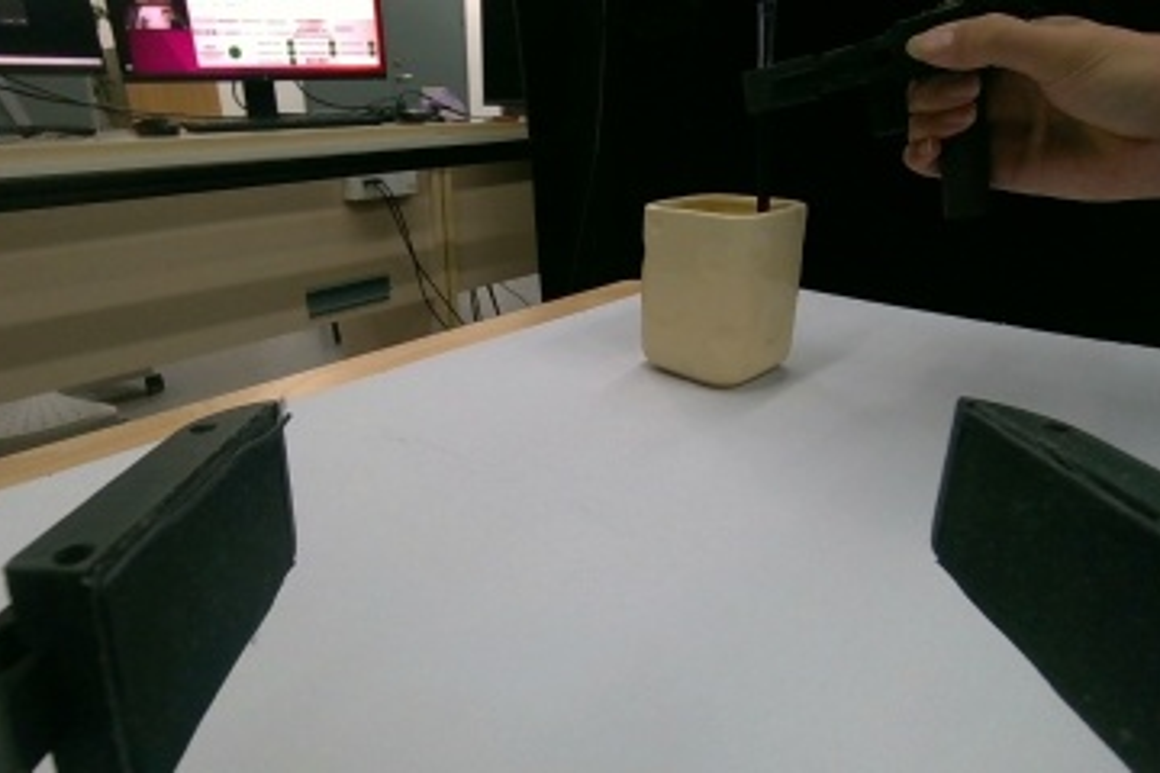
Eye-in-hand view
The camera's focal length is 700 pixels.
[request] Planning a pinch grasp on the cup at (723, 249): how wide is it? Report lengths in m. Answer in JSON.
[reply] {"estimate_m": 0.096}
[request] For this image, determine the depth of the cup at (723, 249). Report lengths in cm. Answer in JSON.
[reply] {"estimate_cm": 40.6}
